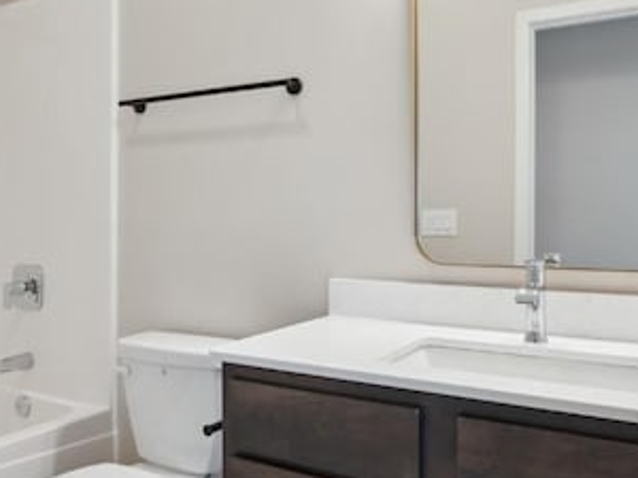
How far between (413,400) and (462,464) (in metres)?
0.12

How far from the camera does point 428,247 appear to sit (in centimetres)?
173

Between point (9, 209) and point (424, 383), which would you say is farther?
point (9, 209)

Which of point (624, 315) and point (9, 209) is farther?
point (9, 209)

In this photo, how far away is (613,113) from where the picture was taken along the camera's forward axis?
1515mm

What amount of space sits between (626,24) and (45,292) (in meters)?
1.99

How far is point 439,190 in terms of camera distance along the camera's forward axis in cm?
171

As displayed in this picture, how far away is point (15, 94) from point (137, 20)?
2.14 feet

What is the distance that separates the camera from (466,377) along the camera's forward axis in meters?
1.16

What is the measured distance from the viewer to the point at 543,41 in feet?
5.18

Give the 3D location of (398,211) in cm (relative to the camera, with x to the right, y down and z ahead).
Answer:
(20, -7, 177)

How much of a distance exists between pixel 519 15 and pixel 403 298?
723 millimetres

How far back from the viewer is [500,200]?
164cm

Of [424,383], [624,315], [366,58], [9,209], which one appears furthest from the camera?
[9,209]

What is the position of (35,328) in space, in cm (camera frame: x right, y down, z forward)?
(-106, 33, 244)

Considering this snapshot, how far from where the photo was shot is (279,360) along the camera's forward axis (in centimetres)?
127

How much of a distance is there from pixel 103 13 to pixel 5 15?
555 millimetres

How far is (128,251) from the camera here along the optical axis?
2.23 metres

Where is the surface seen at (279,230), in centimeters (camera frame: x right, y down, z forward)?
(-12, -3, 194)

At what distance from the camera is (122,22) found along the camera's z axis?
2224 millimetres

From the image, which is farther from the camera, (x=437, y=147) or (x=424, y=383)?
(x=437, y=147)

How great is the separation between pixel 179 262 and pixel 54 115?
2.54 feet

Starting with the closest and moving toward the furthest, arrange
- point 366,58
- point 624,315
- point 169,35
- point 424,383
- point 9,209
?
point 424,383, point 624,315, point 366,58, point 169,35, point 9,209
